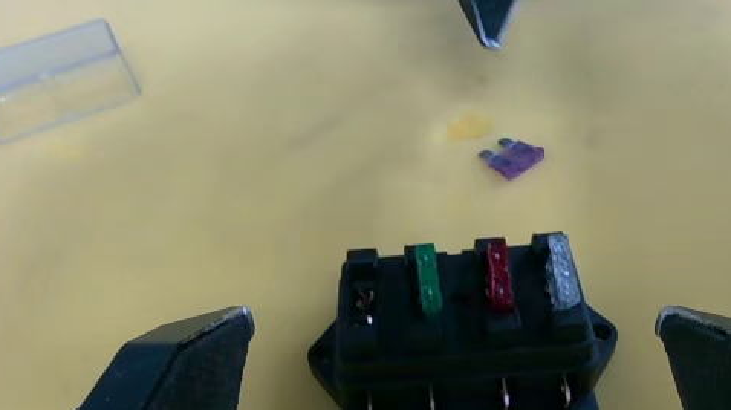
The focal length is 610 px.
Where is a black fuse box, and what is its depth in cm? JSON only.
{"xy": [468, 334], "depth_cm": 14.0}
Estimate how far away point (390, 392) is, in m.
0.145
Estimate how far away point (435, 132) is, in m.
0.232
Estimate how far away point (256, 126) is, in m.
0.243
